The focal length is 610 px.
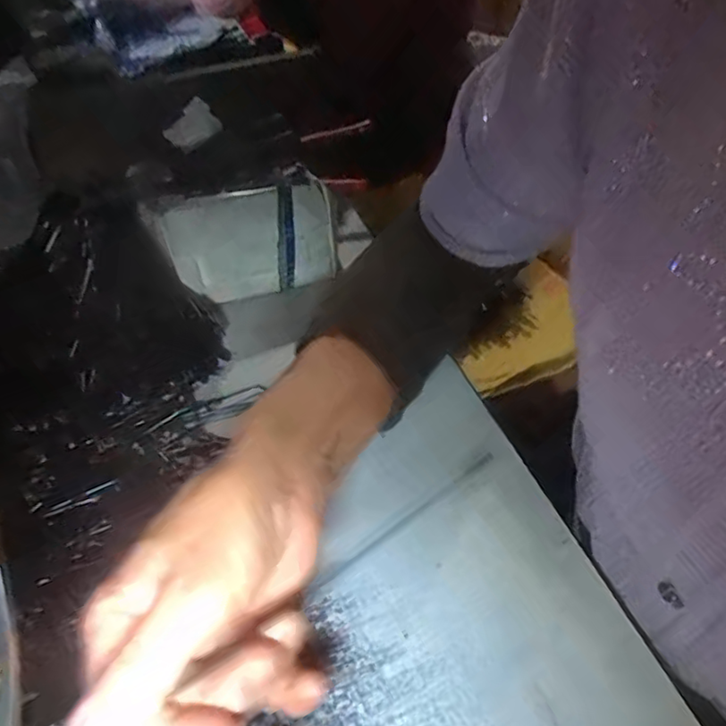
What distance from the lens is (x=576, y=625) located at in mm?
268

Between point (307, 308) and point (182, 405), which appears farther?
point (307, 308)

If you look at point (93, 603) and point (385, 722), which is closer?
point (93, 603)

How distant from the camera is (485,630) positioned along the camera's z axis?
0.268 metres

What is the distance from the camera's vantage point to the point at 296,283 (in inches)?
18.27

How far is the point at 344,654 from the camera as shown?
0.265 metres

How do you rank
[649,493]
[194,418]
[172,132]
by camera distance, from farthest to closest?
[172,132] → [194,418] → [649,493]

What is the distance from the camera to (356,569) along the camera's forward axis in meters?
0.295

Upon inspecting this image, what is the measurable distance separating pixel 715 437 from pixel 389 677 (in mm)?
161

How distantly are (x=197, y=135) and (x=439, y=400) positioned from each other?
0.337 metres

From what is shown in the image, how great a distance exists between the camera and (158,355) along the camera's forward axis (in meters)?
0.393

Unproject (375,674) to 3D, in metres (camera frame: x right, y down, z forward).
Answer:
(0.006, 0.132, 0.259)

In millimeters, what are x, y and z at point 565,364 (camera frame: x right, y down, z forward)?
(222, 1, 668)

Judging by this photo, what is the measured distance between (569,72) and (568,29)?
1.4cm

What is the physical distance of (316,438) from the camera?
10.08 inches

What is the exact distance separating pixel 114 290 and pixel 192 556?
0.267 metres

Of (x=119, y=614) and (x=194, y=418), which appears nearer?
(x=119, y=614)

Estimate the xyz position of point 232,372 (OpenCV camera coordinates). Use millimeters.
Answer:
(-85, 6, 400)

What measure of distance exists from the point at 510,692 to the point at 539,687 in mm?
13

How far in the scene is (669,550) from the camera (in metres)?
0.231

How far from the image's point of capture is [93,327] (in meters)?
0.396

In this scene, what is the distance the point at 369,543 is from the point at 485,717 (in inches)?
3.64

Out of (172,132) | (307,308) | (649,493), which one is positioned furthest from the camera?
(172,132)
